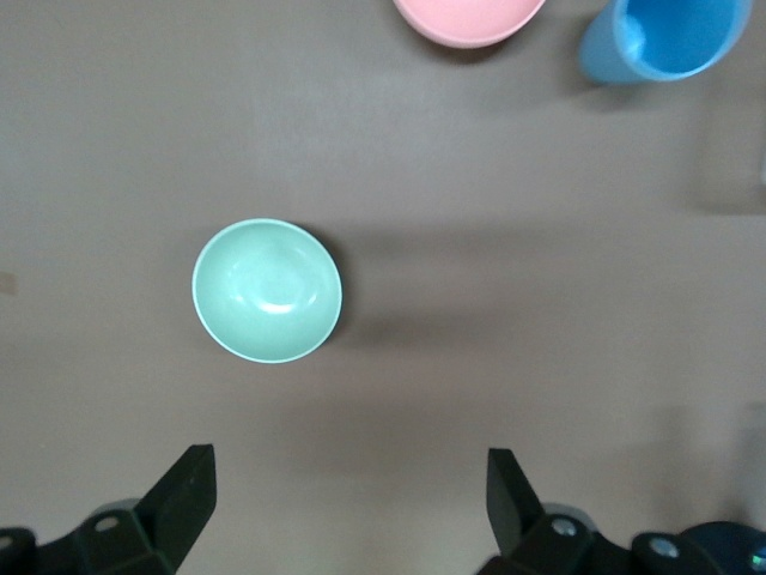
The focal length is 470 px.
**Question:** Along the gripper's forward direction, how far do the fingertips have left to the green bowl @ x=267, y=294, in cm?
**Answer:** 31.3cm

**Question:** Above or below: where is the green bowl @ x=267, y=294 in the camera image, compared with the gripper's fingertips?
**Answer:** above

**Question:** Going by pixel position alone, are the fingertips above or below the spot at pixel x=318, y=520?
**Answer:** above

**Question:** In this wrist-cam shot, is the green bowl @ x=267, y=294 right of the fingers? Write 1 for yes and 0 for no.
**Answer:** 0

